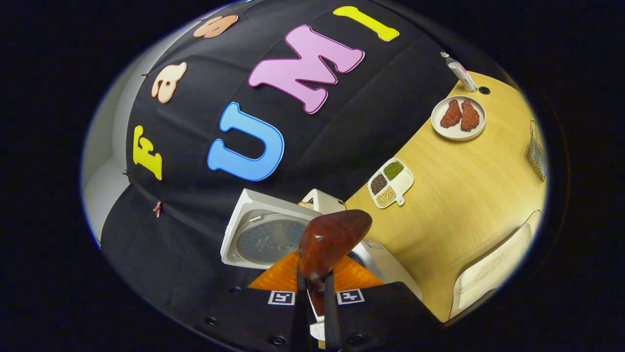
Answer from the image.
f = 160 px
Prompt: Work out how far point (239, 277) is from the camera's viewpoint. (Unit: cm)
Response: 73.9 centimetres

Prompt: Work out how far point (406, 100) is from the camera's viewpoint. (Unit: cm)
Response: 46.6 centimetres

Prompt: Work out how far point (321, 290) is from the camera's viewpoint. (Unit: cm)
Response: 8.4 centimetres

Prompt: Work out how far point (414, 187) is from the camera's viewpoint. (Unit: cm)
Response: 38.9 centimetres

